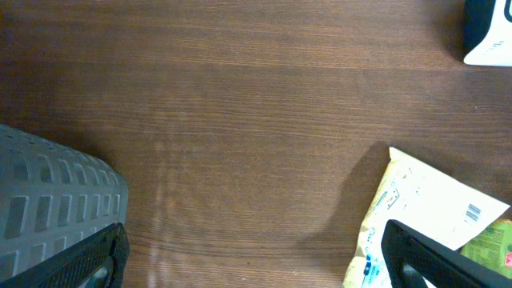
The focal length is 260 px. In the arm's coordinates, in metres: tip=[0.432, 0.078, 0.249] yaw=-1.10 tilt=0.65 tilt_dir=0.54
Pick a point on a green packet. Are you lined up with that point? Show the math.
Green packet: at (488, 249)
Going straight down, the gripper lands at: (265, 206)
Gap right in the picture ≈ 0.249 m
Gap up in the picture ≈ -0.042 m
Picture right, in the arm's axes = (cos(yaw), sin(yaw)) = (cos(-1.10), sin(-1.10)) = (0.454, -0.891)
Picture up, in the arm's axes = (-sin(yaw), cos(yaw)) = (0.891, 0.454)
Move = gap right × picture right + gap up × picture up = 0.249 × (0.454, -0.891) + (-0.042) × (0.891, 0.454) = (0.076, -0.241) m
Goal = tip + move = (0.432, 0.078) + (0.076, -0.241) = (0.508, -0.163) m
Distance to move = √(0.076² + (-0.241)²) = 0.253 m
Lined up (within 0.02 m)? 0.253 ≥ 0.02, so no
